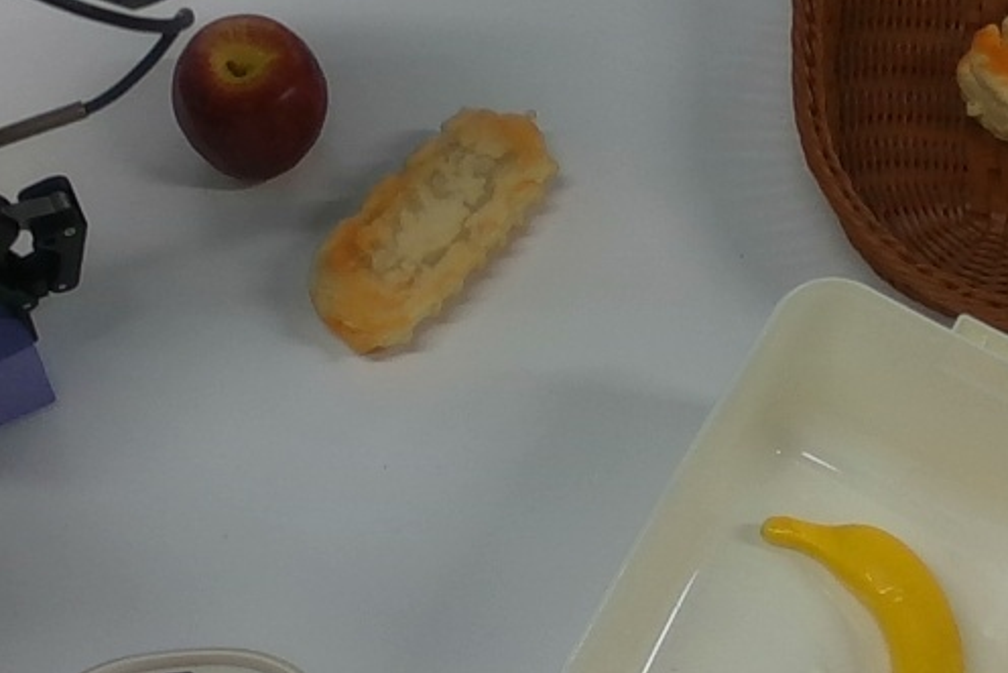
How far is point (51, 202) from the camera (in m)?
0.801
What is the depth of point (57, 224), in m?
0.798
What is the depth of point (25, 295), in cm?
83.5
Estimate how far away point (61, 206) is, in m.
0.801
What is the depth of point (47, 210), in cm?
79.8
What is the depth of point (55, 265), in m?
0.825
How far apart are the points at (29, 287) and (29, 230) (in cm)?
4.5
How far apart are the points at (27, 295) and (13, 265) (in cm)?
1.9
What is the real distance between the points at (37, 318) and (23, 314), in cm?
2.1
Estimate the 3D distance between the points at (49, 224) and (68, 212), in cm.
1.1
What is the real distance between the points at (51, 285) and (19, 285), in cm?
1.5
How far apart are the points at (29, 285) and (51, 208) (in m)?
0.055
